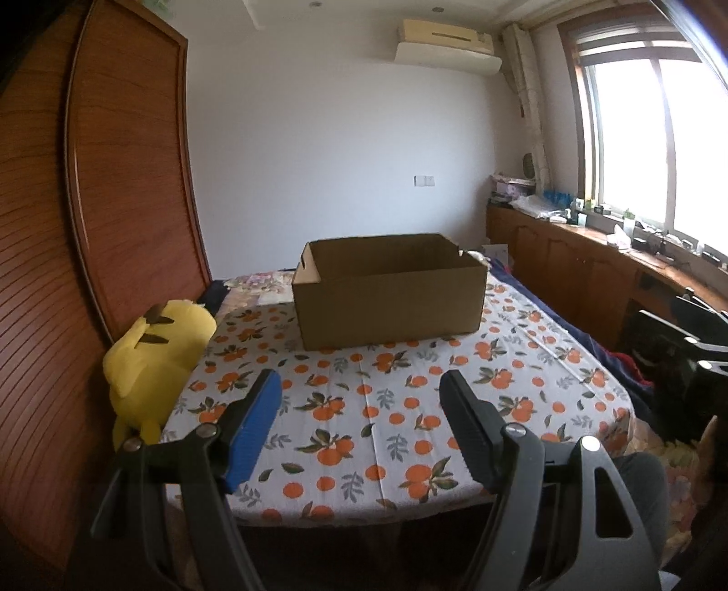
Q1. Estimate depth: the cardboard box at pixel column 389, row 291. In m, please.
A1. 0.407

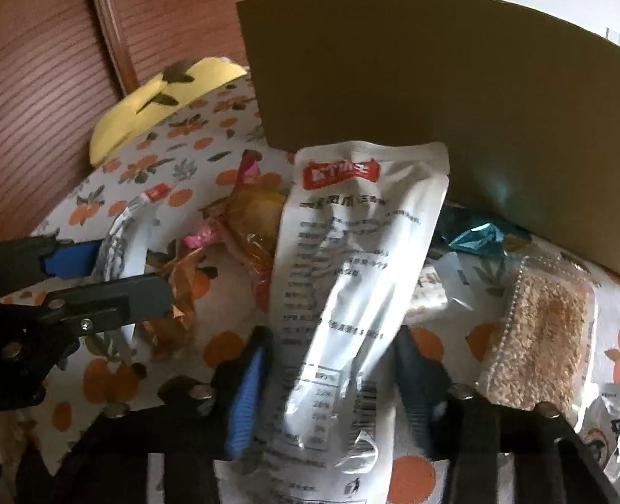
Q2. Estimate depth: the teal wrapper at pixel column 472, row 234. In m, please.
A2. 0.134

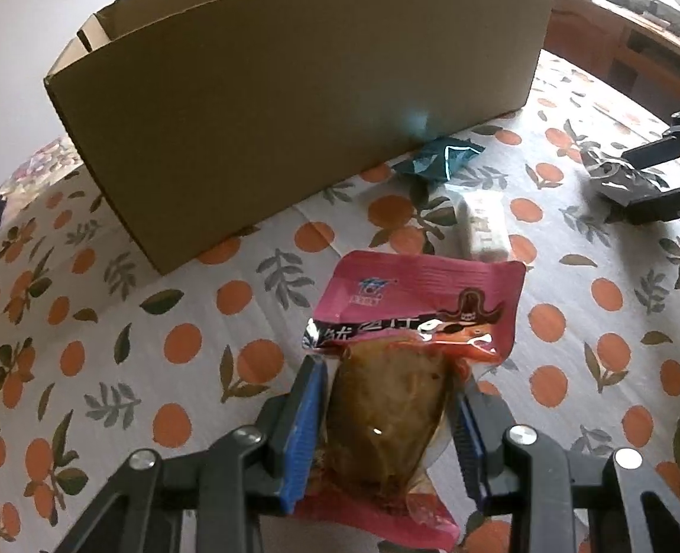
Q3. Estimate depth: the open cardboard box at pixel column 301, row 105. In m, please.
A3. 0.154

